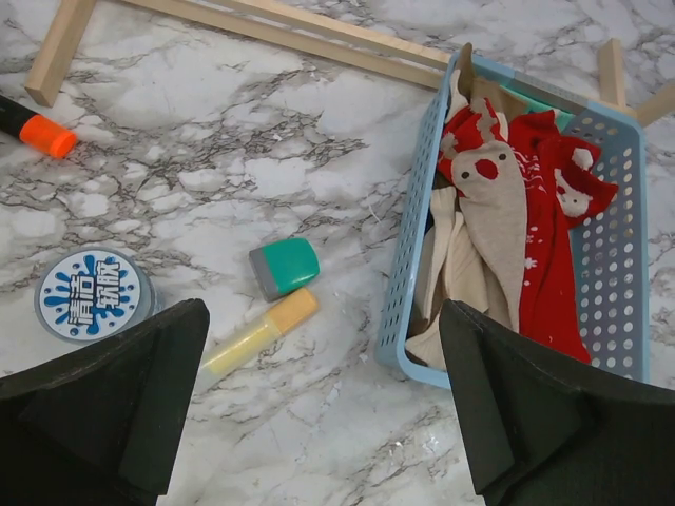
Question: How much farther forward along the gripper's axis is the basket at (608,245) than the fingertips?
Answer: That'd be 181 mm.

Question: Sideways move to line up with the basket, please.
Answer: Maybe 264 mm right.

